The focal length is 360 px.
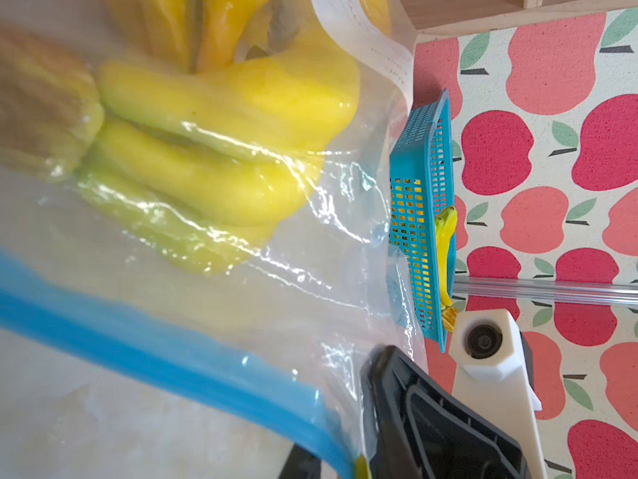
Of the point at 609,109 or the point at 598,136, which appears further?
the point at 598,136

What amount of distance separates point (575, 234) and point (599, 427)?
1.197ft

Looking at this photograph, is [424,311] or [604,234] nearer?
[424,311]

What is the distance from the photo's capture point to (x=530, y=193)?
71.4cm

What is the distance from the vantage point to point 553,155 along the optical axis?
2.109 feet

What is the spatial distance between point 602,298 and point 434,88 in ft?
2.073

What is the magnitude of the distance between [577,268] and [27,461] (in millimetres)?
977

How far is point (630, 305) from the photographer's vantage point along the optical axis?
30.91 inches

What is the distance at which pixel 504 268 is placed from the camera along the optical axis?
2.902ft

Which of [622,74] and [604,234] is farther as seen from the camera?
[604,234]

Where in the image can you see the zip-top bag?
(333, 251)

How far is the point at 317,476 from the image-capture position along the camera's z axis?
7.9 centimetres

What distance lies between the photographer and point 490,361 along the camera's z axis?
0.495 ft

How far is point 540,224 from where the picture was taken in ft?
2.491

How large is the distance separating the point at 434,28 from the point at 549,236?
628mm

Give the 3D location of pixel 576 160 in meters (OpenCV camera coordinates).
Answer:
(0.486, -0.140, 0.635)

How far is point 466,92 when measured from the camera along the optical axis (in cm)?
61.3

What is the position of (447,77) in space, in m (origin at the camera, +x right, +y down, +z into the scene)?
(0.224, -0.263, 0.604)
